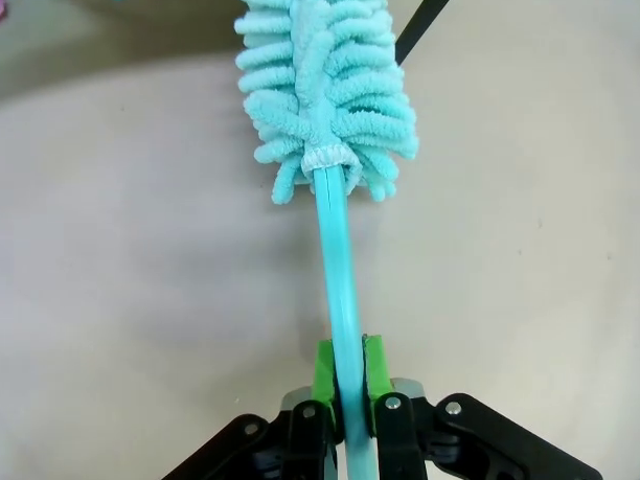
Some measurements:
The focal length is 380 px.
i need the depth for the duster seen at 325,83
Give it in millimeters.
That's 116 mm.
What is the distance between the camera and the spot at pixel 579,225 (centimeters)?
That's 23.4 cm.
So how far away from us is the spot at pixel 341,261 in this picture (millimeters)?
About 119 mm.
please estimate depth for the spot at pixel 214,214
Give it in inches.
It's roughly 7.6 in from the lens.
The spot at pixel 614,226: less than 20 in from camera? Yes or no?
Yes.
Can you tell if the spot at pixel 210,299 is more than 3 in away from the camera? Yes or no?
Yes.
